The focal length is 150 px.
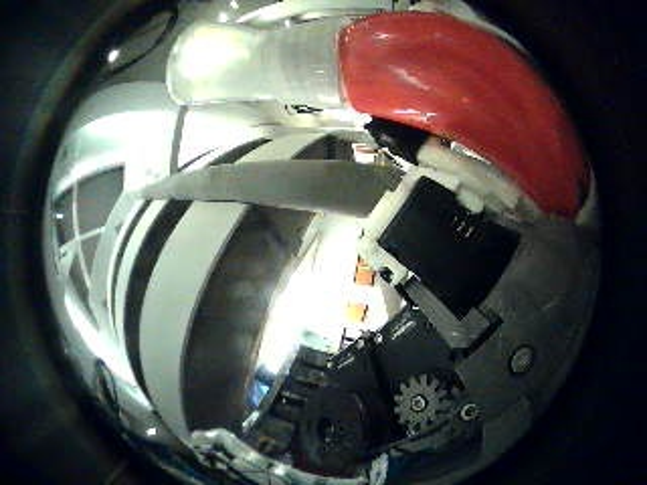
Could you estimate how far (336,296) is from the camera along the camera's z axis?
15.906 ft

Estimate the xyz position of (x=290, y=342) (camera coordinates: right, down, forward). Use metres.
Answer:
(-0.860, 2.802, 3.593)

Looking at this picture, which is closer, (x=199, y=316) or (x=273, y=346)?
(x=199, y=316)

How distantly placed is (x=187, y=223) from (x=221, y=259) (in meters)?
0.990

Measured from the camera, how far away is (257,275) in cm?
234.1

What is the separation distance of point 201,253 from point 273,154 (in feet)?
7.131

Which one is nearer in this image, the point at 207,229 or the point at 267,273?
the point at 207,229

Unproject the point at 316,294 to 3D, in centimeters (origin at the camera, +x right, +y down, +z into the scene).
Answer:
(-18.7, 183.6, 491.3)

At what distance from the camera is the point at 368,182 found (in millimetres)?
1426

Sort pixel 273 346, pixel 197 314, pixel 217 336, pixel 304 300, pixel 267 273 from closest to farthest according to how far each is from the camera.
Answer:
1. pixel 197 314
2. pixel 217 336
3. pixel 267 273
4. pixel 273 346
5. pixel 304 300

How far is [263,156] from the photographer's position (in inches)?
102.62

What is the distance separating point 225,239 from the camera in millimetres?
1651

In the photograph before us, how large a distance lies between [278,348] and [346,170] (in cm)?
433.9

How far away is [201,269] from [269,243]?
3.929ft

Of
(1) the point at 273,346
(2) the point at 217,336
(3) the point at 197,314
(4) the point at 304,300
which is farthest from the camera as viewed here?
(4) the point at 304,300

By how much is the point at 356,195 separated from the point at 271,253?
178.6 cm

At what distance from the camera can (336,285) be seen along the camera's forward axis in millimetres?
5015

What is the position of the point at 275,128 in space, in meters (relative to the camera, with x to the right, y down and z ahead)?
(-1.546, -3.717, 4.319)

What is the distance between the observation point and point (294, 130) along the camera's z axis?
166.95 inches

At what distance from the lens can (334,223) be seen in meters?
6.041

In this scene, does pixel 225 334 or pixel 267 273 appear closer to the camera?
pixel 225 334

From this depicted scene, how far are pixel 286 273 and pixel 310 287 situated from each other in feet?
6.752

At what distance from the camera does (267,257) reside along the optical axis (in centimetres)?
250.3
